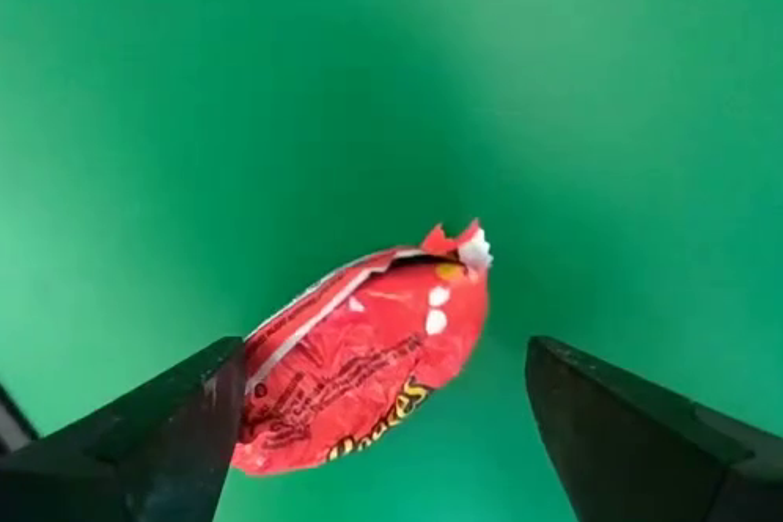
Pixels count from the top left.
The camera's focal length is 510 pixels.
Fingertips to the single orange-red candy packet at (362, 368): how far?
1.0 centimetres, roughly.
